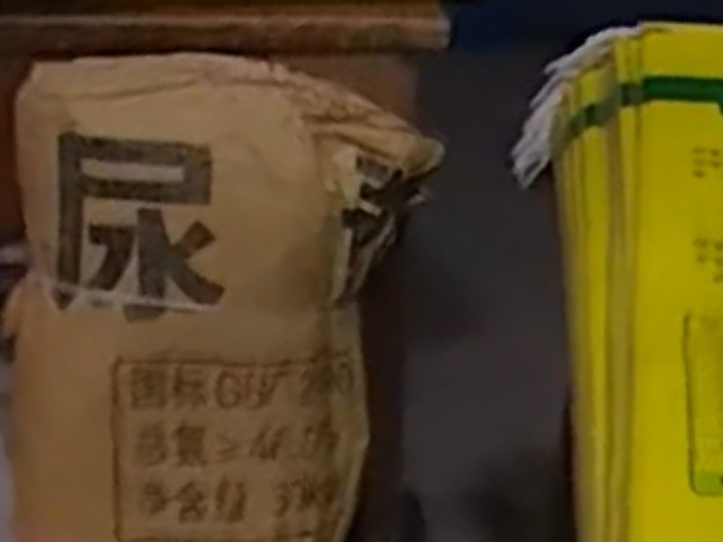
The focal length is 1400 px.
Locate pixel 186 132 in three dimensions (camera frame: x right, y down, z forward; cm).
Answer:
(-13.8, -11.0, 112.3)

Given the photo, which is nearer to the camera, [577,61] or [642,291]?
[642,291]

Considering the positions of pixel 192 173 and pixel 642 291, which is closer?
pixel 642 291

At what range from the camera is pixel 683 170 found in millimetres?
865

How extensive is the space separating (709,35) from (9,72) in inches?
22.68

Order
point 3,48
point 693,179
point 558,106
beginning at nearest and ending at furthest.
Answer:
1. point 693,179
2. point 558,106
3. point 3,48

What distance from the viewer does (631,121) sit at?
3.089 ft

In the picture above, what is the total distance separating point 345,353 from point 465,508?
719mm

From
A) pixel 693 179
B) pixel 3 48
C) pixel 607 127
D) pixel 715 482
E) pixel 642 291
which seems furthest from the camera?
pixel 3 48

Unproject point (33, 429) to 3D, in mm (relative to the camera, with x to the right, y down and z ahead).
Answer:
(-296, 143, 1294)

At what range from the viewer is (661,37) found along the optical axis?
1.032 meters

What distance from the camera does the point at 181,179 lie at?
3.698 ft

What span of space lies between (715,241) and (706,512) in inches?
10.15

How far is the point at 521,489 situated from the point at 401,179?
0.762m

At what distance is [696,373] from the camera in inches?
27.16

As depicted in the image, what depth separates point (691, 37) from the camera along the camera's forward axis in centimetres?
103.3

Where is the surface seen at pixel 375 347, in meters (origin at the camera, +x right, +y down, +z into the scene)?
(0.016, 0.084, 1.538)

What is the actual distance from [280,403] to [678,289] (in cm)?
53.0

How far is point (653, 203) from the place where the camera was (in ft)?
2.734

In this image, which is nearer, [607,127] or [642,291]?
[642,291]

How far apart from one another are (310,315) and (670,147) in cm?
40.8

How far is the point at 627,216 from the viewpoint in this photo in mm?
831

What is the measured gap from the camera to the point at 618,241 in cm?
81.3
